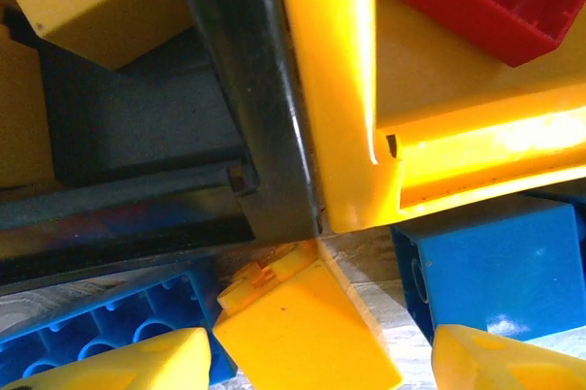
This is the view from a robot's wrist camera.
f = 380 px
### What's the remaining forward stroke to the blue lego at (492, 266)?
It's 0.7cm.

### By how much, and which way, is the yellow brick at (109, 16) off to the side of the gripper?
4.8cm to the left, more or less.

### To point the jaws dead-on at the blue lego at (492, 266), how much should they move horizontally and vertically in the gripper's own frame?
It needs 4.1cm to the right and 1.9cm up.

